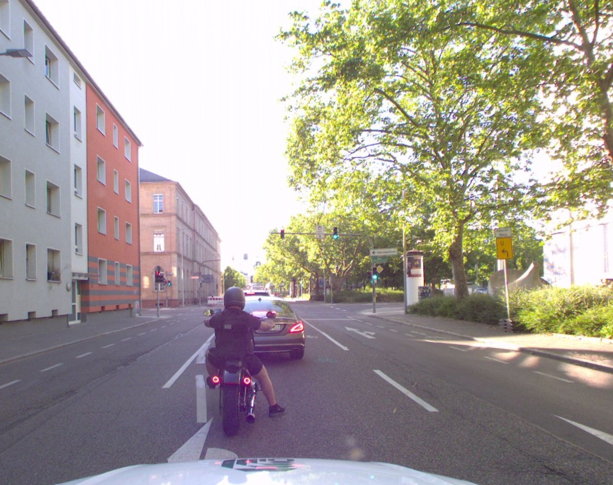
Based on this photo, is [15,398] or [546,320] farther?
[546,320]

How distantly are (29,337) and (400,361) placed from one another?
1302 cm

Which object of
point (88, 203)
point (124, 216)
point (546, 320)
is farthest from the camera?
point (124, 216)

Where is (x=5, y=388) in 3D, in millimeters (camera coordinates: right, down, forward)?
(-5295, 2498, 6979)

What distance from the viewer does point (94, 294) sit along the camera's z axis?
850 inches

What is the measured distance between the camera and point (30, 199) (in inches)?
632

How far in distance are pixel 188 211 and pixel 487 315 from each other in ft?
149

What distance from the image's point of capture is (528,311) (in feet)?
49.4

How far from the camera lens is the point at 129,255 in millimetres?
28178

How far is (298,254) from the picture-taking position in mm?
71434

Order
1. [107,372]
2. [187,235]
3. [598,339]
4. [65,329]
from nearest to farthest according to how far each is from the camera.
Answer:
[107,372], [598,339], [65,329], [187,235]

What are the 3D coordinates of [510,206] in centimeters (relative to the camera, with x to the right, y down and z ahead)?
(919, -148, 2218)

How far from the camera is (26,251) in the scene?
15.4m

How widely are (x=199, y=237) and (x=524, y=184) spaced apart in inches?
1920

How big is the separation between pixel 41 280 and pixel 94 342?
407 centimetres

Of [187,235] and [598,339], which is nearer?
[598,339]

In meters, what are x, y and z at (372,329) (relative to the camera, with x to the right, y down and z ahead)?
(2.52, 3.49, 18.02)

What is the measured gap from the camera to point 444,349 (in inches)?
463

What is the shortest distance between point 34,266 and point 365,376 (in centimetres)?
1403

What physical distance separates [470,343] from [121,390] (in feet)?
33.8

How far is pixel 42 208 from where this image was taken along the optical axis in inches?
656

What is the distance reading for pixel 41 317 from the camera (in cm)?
1605

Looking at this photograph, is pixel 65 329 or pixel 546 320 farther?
pixel 65 329
